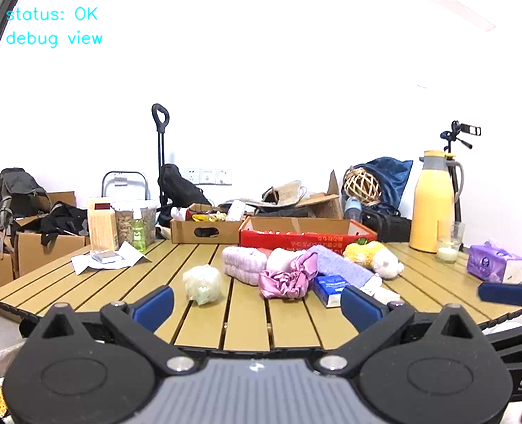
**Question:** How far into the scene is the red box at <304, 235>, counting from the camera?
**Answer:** Approximately 58 cm.

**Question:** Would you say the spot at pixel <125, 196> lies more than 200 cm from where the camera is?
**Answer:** No.

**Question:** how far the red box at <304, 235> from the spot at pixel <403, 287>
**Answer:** Estimated: 25 cm.

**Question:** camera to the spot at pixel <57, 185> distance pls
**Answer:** That's 127 cm.

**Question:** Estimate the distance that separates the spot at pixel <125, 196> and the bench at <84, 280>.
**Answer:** The distance is about 101 cm.

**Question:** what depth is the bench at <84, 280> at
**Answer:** It's roughly 42 cm from the lens.

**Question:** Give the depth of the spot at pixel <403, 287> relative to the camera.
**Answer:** The depth is 43 cm.

